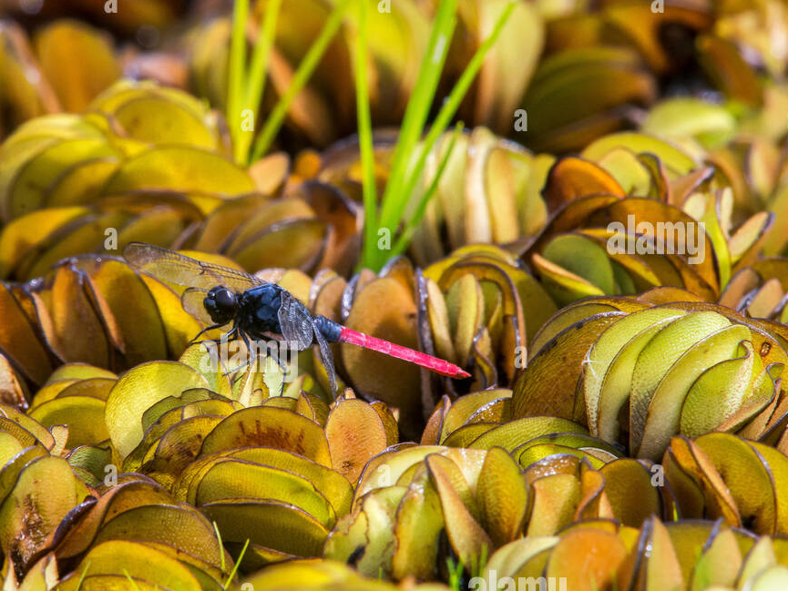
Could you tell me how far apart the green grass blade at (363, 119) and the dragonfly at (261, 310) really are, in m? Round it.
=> 0.05
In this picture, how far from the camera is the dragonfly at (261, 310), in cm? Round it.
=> 23
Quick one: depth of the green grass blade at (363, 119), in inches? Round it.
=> 11
